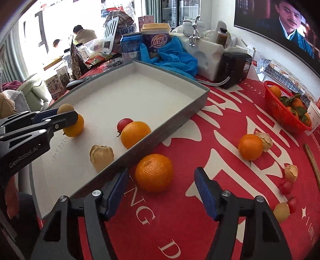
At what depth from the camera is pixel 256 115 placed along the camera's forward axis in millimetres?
191

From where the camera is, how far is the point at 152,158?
0.355ft

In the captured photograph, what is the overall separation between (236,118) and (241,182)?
114 millimetres

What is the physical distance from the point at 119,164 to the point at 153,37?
1.008 feet

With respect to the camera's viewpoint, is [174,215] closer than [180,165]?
Yes

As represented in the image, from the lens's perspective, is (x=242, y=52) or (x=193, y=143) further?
(x=242, y=52)

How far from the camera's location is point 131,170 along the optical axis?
13.4 cm

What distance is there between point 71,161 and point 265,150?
27.1 cm

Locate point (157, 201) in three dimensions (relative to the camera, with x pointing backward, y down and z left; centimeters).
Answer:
(-11.3, 6.6, 0.3)

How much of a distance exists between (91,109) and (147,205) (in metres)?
0.190

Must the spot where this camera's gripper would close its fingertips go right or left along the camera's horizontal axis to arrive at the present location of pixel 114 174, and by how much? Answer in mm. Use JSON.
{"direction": "left", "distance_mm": 48}

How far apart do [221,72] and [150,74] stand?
160 mm

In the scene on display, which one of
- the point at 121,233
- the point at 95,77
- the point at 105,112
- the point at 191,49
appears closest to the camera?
the point at 121,233

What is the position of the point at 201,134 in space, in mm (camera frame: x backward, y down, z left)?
(-164, -3, -56)

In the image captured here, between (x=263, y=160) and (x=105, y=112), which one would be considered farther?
(x=105, y=112)

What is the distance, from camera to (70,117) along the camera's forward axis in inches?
4.79

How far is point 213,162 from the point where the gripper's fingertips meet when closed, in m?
0.062

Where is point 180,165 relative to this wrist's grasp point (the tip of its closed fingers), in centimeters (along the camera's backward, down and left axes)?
(-0.8, -0.3, -2.1)

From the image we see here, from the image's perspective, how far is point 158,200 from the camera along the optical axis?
11.3 centimetres

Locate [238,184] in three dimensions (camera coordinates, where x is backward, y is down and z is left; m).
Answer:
(-0.118, 0.056, -0.091)

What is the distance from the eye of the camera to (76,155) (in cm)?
14.1

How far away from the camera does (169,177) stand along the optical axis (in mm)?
101

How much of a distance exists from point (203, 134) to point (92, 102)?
0.701 ft

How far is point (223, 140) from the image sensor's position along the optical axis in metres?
0.157

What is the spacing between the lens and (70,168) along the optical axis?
12.8 centimetres

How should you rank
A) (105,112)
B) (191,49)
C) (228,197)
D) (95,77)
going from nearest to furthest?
(228,197)
(105,112)
(95,77)
(191,49)

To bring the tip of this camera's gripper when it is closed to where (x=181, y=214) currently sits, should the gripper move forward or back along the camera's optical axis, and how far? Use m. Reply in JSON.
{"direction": "back", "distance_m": 0.026}
